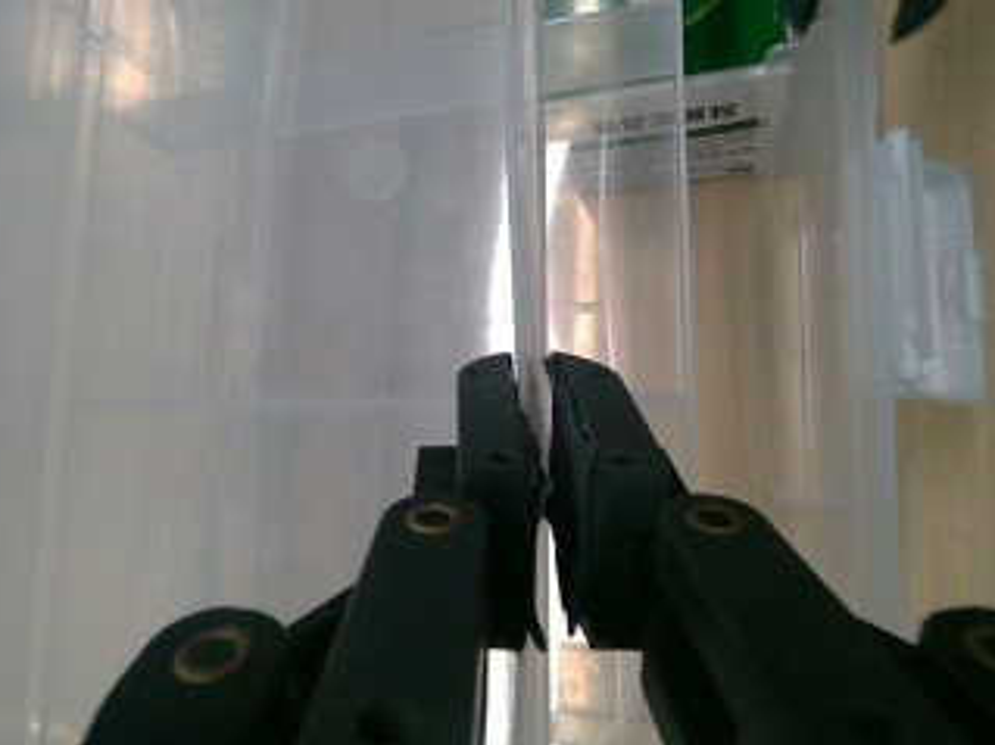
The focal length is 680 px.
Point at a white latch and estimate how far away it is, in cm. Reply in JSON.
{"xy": [946, 291], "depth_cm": 19.2}
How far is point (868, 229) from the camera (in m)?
0.165
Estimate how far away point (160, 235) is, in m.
0.224
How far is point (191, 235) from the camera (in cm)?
22.0
